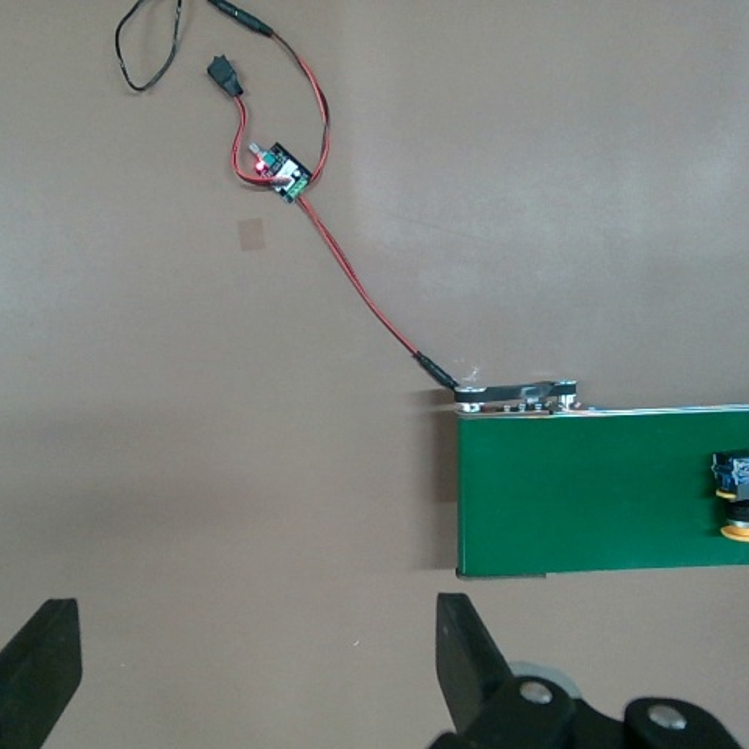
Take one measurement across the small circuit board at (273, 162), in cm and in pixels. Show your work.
Physical span ~ 6.4 cm
Edges: (254, 143), (302, 191)
Span in pixels = sqrt((302 - 254)**2 + (191 - 143)**2) = 68 px
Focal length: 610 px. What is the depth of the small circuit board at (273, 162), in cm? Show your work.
Depth = focal length * physical span / span in pixels = 610 * 6.4 / 68 = 57.4 cm
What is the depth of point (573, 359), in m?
0.605
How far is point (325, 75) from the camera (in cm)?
57.1
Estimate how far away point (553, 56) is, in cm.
56.8
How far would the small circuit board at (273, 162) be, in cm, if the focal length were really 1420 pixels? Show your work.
Depth = focal length * physical span / span in pixels = 1420 * 6.4 / 68 = 133.6 cm
